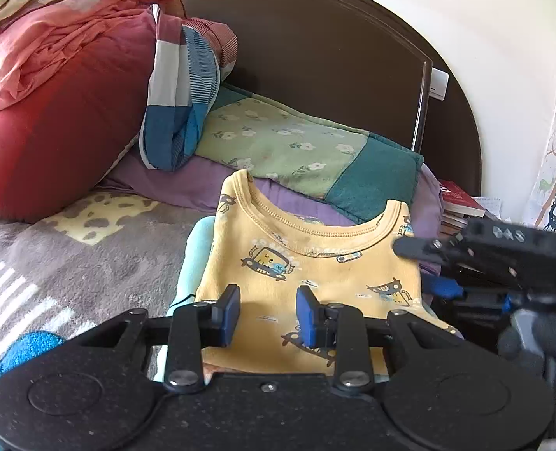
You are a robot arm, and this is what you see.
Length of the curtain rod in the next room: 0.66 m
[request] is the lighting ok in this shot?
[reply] Yes, it looks like soft, bright light with the main items easy to make out.
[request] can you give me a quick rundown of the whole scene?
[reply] It's a bed with a dark curved headboard, a patterned grey blanket and several pillows and cloths piled up. A yellow garment with a printed pattern sits upright in the middle, just beyond the black gripper. There are some books and another dark mechanical-looking item off to the right.
[request] Which of these is closer to the viewer: the dark headboard located at (327,54) or the green floral pillow located at (288,147)? Answer in a sentence.
[reply] The green floral pillow is the nearer one.
[request] For my depth test, please say which of the spot at pixel (316,82) and the spot at pixel (416,431) is the farther object. Answer in a sentence.
[reply] The spot at pixel (316,82) is the farther one.
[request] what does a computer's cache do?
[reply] It keeps frequently used data close at hand so it can be accessed faster.
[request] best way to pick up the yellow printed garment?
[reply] Pinch a fold of the fabric gently and lift slowly so it doesn't snag or stretch.
[request] what depth is the striped cloth located at (179,93) at
A rough figure will do. Tell me briefly.
[reply] Somewhere near 14 inches.
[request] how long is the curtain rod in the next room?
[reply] 0.66 m
[request] How far would I have to move to get from the green floral pillow located at (288,147) to the spot at pixel (427,188) in a straight line? A rough figure will do. Tell me briefly.
[reply] About 10 inches, straight-line.
